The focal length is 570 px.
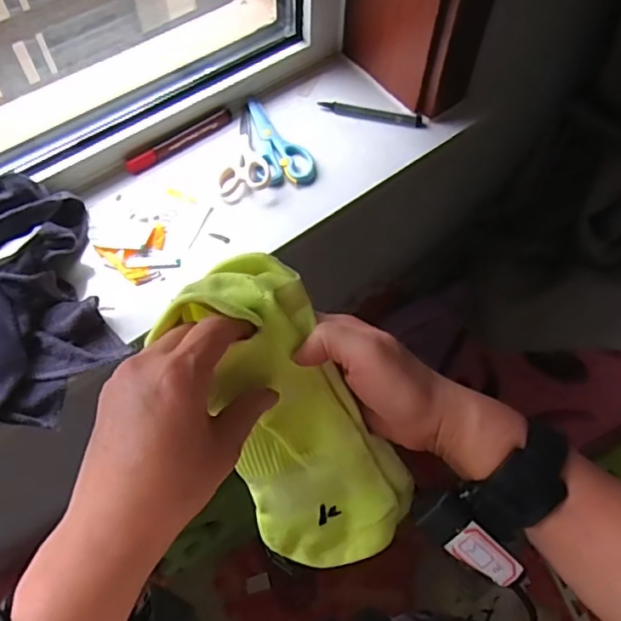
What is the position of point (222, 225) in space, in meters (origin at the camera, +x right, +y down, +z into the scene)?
(-0.087, -0.084, 0.561)

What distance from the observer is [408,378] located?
334 mm

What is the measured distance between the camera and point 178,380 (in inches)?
11.08

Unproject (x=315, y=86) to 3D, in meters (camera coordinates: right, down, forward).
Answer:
(0.006, -0.266, 0.674)

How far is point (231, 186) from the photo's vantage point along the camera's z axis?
575mm

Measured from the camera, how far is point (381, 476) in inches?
14.88

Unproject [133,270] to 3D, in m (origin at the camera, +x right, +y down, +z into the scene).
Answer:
(-0.165, -0.037, 0.528)

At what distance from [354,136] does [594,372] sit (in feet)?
2.428

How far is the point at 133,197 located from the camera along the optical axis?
0.575m

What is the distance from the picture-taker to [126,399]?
0.283m

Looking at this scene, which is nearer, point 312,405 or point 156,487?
point 156,487

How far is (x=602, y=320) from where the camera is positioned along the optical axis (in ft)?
3.078

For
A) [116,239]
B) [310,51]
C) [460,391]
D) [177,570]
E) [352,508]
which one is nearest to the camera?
[460,391]

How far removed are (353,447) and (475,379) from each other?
39.67 inches

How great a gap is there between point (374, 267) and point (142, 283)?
48.3 centimetres

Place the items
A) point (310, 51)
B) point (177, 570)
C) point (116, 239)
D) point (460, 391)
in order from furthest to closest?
1. point (177, 570)
2. point (310, 51)
3. point (116, 239)
4. point (460, 391)

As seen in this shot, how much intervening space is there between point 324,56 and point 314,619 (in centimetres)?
117.6

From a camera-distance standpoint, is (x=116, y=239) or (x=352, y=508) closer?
(x=352, y=508)

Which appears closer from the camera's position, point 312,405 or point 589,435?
point 312,405

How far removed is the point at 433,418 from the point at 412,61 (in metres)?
0.425

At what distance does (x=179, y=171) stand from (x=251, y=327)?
0.309 meters

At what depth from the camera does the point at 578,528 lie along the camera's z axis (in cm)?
31.9

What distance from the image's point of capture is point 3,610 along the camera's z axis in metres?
0.257
